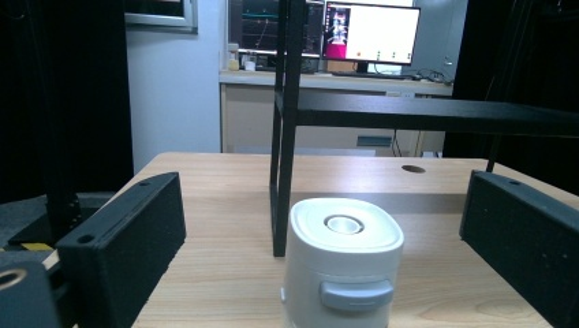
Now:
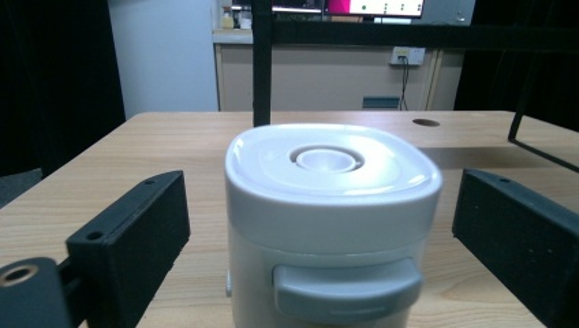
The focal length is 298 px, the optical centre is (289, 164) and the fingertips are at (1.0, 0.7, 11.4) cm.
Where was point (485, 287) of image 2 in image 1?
[452, 311]
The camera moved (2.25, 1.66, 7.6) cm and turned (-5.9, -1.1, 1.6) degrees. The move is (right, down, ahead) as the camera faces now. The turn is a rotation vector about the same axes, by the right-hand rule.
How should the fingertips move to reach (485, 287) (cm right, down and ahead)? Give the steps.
Same point in image 1: (452, 311)
Lens distortion: small
Without the rotation = (452, 311) rotated by (5.9, 1.1, -1.6) degrees = (456, 271)
Shift in x = 456 - 485 = -29 px
Pixels from centre = 456 - 289 = 167 px
Depth = (focal length * move right - pixels from centre * move ahead) / shift = (298 * 2.25 - 167 * 7.6) / (-29) = (670.5 - 1269.2) / (-29) = -598.7 / (-29) = 20.6 cm
Right of the camera: about 13.7 cm
Down from the camera: about 8.7 cm
Offset = (right, down, depth) - fingertips = (13.7, 8.7, 20.6) - (1.0, 0.7, 11.4) = (12.7, 8.0, 9.2) cm
Is that point where the fingertips would close? no
